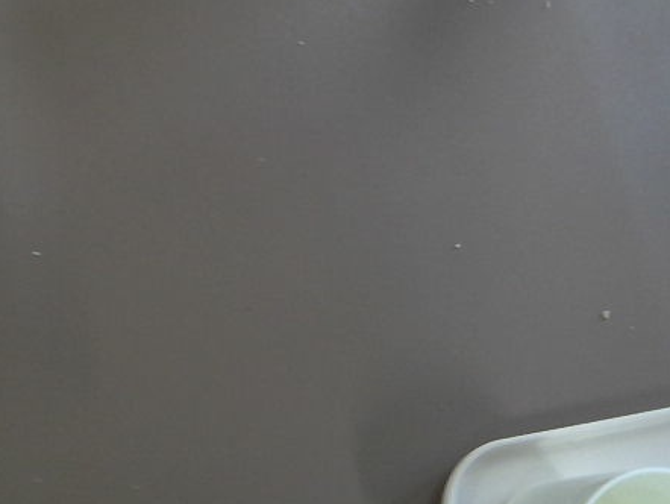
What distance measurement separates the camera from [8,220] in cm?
32.0

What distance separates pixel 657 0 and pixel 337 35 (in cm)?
19.5

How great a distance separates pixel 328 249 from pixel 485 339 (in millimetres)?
90

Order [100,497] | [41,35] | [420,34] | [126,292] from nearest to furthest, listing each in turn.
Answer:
[100,497]
[126,292]
[41,35]
[420,34]

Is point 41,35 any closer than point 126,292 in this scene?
No

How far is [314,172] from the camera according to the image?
1.175 ft

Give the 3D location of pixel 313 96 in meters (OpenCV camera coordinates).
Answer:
(-0.012, -0.080, 0.368)

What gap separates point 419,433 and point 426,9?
0.742 feet

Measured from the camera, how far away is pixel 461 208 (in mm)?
370

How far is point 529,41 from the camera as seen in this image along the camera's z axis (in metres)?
0.404

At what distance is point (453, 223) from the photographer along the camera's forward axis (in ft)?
1.204

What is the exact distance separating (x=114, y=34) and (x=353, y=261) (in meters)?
0.166

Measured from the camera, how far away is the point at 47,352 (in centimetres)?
30.9

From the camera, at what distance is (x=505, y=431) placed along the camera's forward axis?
1.133ft

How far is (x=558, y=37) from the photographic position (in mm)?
408

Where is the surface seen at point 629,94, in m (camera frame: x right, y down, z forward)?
(0.164, -0.087, 0.409)

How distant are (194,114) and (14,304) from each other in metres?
0.126

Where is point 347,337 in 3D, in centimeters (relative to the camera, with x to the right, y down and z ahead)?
(0.6, 4.1, 34.0)

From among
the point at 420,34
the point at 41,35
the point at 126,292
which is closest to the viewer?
the point at 126,292

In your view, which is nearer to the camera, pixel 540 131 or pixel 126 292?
pixel 126 292

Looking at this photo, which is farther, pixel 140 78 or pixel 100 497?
pixel 140 78

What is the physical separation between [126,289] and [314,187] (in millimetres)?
105

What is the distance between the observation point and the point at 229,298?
1.092 feet
